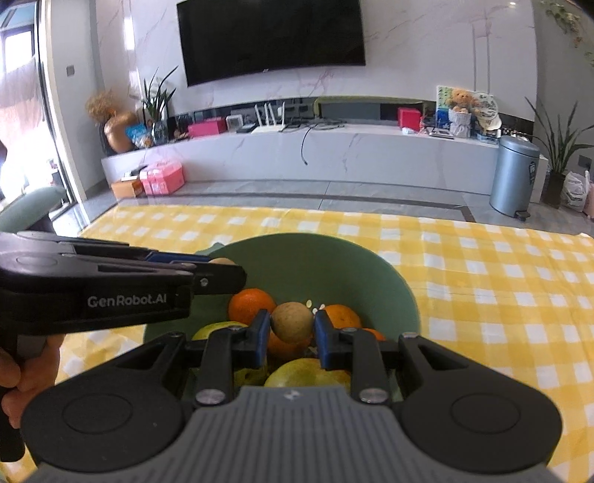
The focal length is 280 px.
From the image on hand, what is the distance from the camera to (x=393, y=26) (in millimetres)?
1147

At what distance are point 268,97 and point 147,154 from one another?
3.317ft

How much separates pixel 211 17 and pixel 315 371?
199.5 centimetres

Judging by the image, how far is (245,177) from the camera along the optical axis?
5.667 feet

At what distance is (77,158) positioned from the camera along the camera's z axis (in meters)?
1.882

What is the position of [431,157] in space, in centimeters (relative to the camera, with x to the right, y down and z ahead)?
(76.5, -50.9, 134.8)

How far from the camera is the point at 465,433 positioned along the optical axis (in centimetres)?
3.8

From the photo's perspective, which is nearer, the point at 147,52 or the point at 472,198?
the point at 472,198

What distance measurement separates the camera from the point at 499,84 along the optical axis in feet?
3.698

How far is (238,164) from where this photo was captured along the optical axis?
5.556 ft

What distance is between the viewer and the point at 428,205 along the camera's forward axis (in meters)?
1.294

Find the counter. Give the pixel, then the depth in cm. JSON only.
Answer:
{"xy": [501, 282], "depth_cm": 27.7}

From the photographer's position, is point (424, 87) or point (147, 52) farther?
point (147, 52)

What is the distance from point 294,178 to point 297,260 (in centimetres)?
145.1

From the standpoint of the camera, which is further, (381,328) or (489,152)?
(489,152)

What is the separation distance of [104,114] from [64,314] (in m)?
2.586

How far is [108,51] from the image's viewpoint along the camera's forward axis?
1.591 metres

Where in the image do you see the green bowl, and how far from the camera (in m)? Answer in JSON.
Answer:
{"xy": [323, 260], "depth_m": 0.257}

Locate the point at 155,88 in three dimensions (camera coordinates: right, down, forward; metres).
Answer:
(-1.071, -1.254, 1.703)
